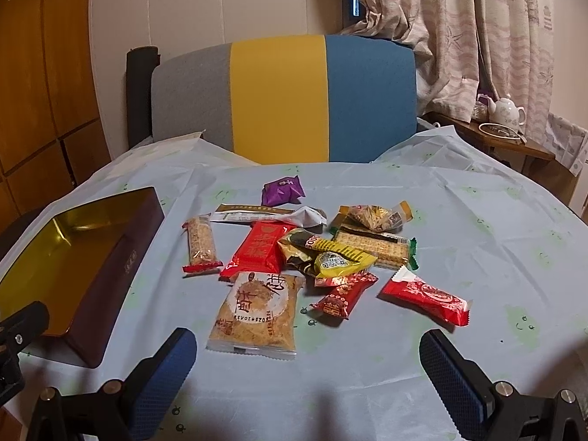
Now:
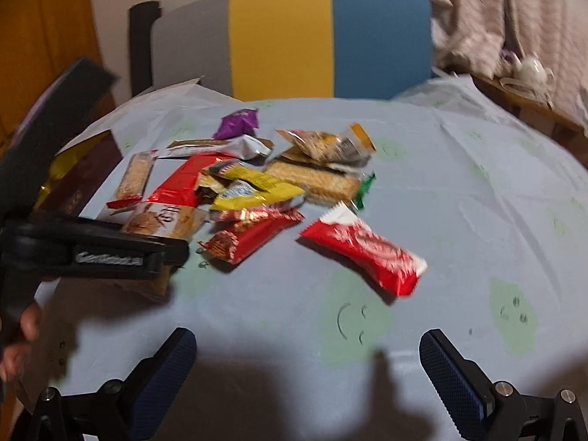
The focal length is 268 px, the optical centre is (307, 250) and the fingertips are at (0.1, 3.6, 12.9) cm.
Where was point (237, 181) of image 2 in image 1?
[329, 253]
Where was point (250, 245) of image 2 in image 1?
[351, 304]
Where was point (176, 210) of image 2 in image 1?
[281, 279]
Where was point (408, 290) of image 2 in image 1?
[465, 322]
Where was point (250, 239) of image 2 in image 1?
[351, 299]
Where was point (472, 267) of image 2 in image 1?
[492, 299]
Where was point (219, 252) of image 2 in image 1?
[332, 311]
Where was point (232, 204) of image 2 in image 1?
[334, 273]
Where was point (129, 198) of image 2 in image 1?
[208, 263]
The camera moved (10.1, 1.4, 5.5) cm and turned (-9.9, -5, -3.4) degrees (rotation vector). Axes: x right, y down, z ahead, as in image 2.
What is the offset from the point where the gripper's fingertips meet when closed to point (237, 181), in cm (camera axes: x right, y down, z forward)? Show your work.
Same point in image 1: (329, 253)
Lens distortion: small
Corrected for the turn = (329, 253) rotated by (9.9, 5, 3.4) degrees = (354, 208)
Parallax in x = 354 − 237 = 117 px
Pixels from centre = 354 − 307 = 47 px
Depth = (focal length × move right − pixels from centre × move ahead) ÷ parallax = (268 × 10.1 − 47 × 5.5) ÷ 117 = (2706.8 − 258.5) ÷ 117 = 2448.3 ÷ 117 = 20.9 cm
Right of the camera ≈ -5.7 cm
Down from the camera ≈ -5.6 cm
From the fingertips = (right, down, depth) − fingertips = (-5.7, -5.6, 20.9) − (0.1, 3.6, 12.9) = (-5.8, -9.2, 8.0) cm
Would the fingertips close on that exact spot? no
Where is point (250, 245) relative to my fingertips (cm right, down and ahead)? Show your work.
Same point in image 1: (351, 304)
Lens distortion: small
Corrected for the turn = (351, 304) rotated by (9.9, 5, 3.4) degrees = (372, 261)
Parallax in x = 372 − 250 = 122 px
Pixels from centre = 372 − 307 = 65 px
Depth = (focal length × move right − pixels from centre × move ahead) ÷ parallax = (268 × 10.1 − 65 × 5.5) ÷ 122 = (2706.8 − 357.5) ÷ 122 = 2349.3 ÷ 122 = 19.3 cm
Right of the camera = (x − centre x) × depth ÷ focal length = (250 − 307) × 19.3 ÷ 268 = -4.1 cm
Down from the camera = (y − centre y) × depth ÷ focal length = (245 − 250) × 19.3 ÷ 268 = -0.4 cm
From the fingertips = (right, down, depth) − fingertips = (-4.1, -0.4, 19.3) − (0.1, 3.6, 12.9) = (-4.2, -4.0, 6.4) cm
Would the fingertips close on that exact spot? no
